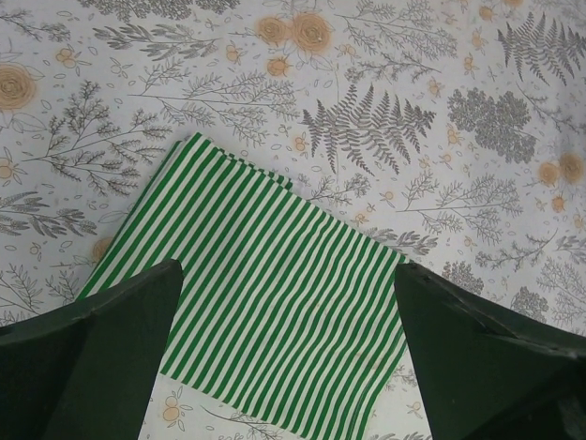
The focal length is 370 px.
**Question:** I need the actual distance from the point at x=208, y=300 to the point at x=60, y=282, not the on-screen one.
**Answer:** It comes to 11.9cm.

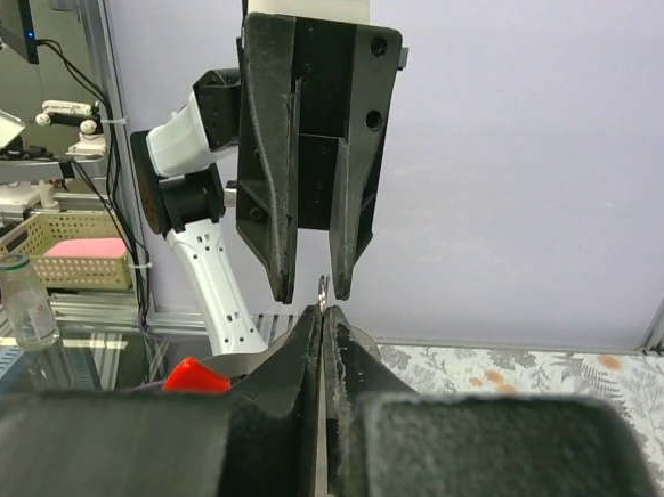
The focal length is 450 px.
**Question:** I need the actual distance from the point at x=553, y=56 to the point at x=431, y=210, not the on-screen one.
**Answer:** It comes to 29.2cm.

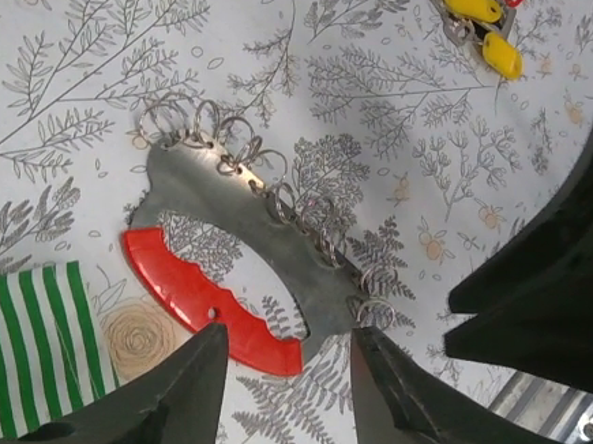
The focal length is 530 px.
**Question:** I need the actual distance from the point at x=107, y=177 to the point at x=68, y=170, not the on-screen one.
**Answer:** It comes to 1.8cm.

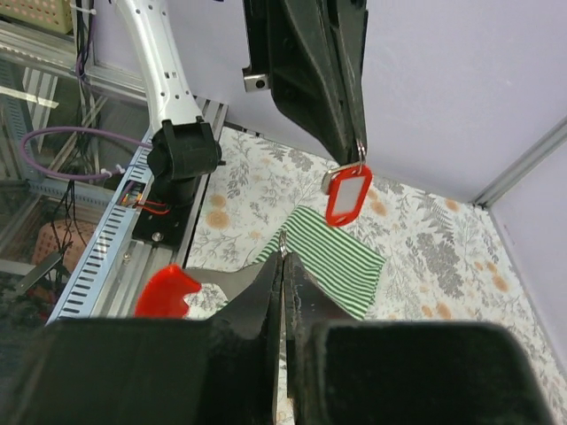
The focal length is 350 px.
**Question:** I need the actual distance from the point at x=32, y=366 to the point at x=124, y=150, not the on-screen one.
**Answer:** It comes to 64.6cm.

